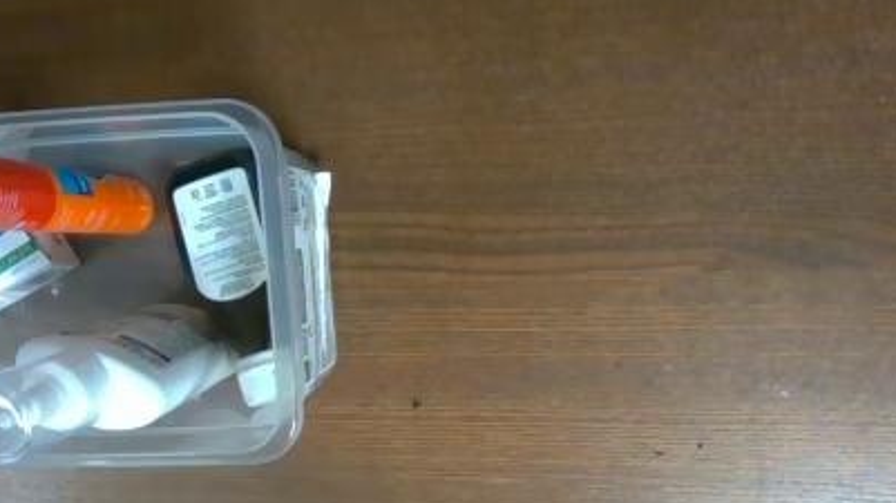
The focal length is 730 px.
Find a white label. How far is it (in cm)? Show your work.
Position in the image: (213, 202)
Edge pixels: (207, 178), (239, 296)
Size in the image = sqrt((239 - 207)**2 + (296 - 178)**2) = 122 px
True size ~ 5.5 cm
Depth = focal length * true size / size in the image = 730 * 5.5 / 122 = 32.9 cm
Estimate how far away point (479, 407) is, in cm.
35.9
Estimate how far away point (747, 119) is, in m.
0.322
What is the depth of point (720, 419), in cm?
34.4
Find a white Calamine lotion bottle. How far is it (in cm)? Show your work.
Position in the image: (103, 378)
Edge pixels: (78, 334), (105, 431)
Size in the image = sqrt((105 - 78)**2 + (431 - 334)**2) = 101 px
True size ~ 3.9 cm
Depth = focal length * true size / size in the image = 730 * 3.9 / 101 = 28.2 cm
